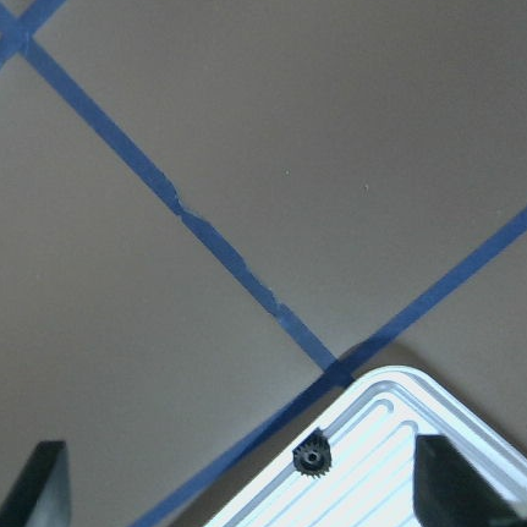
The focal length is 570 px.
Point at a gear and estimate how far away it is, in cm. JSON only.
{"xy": [311, 454], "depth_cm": 31.8}
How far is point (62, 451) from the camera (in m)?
0.138
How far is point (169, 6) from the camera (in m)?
0.267
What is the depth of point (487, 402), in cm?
31.1
